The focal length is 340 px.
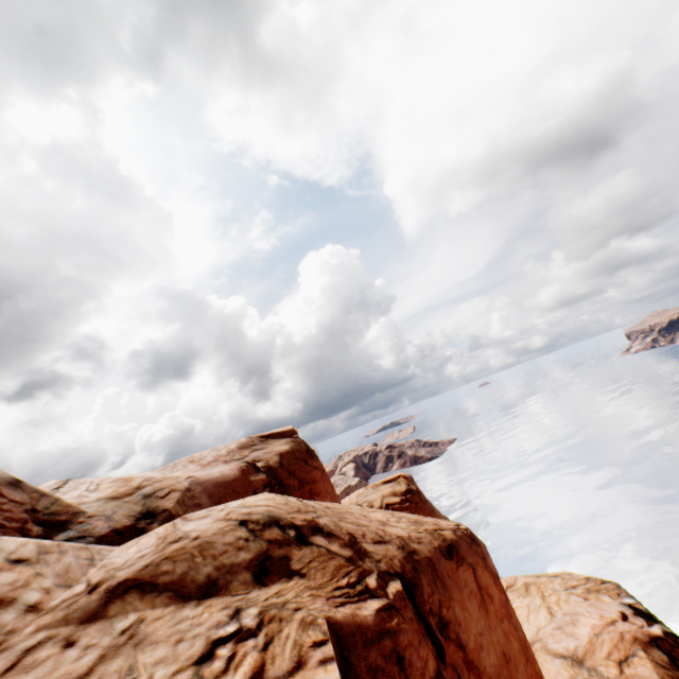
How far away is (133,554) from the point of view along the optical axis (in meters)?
7.91

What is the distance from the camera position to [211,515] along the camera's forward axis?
9383 mm

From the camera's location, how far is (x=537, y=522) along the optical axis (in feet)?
182

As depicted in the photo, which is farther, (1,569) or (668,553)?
(668,553)

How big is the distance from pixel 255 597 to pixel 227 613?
0.65 metres

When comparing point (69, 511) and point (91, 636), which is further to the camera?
point (69, 511)

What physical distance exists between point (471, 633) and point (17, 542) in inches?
458

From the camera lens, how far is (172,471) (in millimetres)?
16391

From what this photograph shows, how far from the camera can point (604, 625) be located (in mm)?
14078

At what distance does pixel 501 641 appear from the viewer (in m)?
10.6

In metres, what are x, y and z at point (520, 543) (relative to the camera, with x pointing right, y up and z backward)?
(27.44, -30.98, -51.50)

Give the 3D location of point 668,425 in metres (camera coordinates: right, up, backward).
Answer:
(70.11, -18.40, -72.25)

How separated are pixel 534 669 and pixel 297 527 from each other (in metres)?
9.62

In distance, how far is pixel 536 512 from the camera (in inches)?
2304

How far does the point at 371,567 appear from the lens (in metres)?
8.82

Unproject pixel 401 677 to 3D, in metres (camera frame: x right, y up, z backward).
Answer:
(1.11, -6.06, -6.09)

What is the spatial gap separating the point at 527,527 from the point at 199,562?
2501 inches

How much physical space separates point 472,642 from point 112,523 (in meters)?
10.9

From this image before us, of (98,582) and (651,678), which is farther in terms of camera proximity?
(651,678)

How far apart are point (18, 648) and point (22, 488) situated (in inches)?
232

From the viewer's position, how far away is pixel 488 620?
1075cm

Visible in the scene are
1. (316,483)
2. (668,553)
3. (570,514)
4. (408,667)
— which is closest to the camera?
(408,667)

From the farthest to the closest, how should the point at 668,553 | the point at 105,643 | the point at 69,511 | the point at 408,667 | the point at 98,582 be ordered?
1. the point at 668,553
2. the point at 69,511
3. the point at 98,582
4. the point at 408,667
5. the point at 105,643
